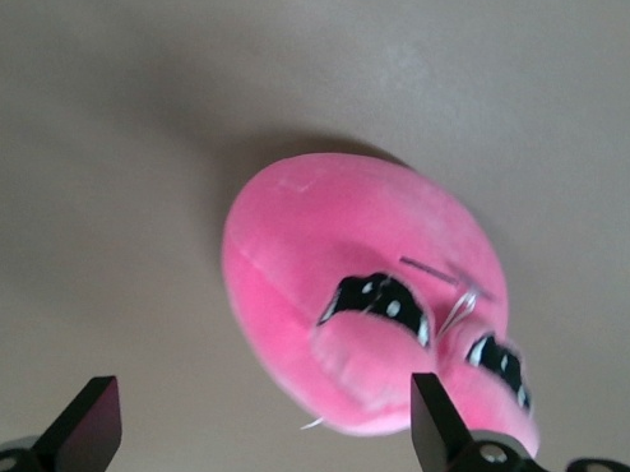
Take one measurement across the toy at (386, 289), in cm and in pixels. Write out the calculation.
Real size ~ 15.0 cm
Edges: (370, 434), (401, 166)
Size in pixels = sqrt((401 - 370)**2 + (434 - 166)**2) = 270 px
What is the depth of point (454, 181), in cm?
36.1
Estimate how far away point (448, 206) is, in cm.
28.9
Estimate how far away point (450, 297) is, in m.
0.24
